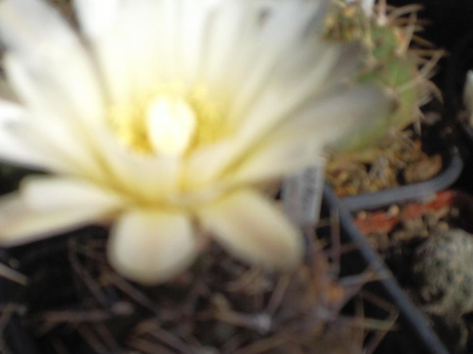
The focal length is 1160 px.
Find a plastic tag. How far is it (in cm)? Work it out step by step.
Pixel: (304, 193)
Endpoints: (296, 223), (317, 157)
Size in pixels = sqrt((317 - 296)**2 + (223 - 157)**2) = 69 px
Real size ~ 1.1 cm
Depth = focal length * real size / size in pixels = 1160 * 1.1 / 69 = 18.5 cm
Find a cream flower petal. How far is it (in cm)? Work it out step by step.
Pixel: (311, 134)
Endpoints: (232, 182), (381, 91)
Size in pixels = sqrt((381 - 232)**2 + (182 - 91)**2) = 175 px
Real size ~ 2.3 cm
Depth = focal length * real size / size in pixels = 1160 * 2.3 / 175 = 15.2 cm
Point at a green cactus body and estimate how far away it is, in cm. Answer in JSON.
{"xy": [377, 53], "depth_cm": 23.3}
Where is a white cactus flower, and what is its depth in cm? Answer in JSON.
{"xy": [157, 108], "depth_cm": 16.5}
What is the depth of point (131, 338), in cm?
16.8
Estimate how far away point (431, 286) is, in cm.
23.3
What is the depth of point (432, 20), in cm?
29.2
